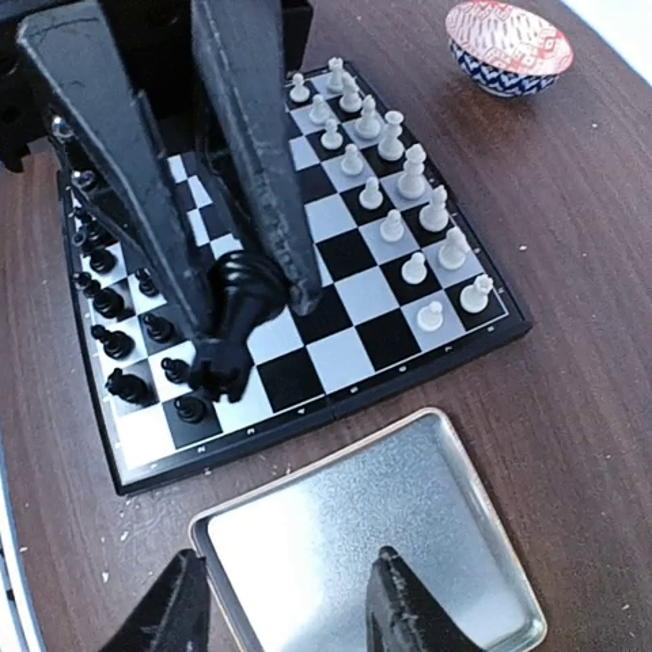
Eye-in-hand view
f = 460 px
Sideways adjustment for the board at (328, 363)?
Right by 27 mm
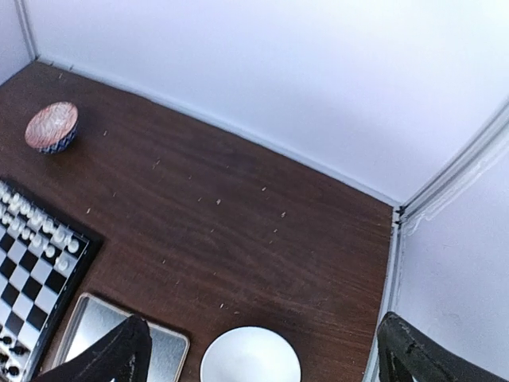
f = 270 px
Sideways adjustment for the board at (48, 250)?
Left by 320 mm
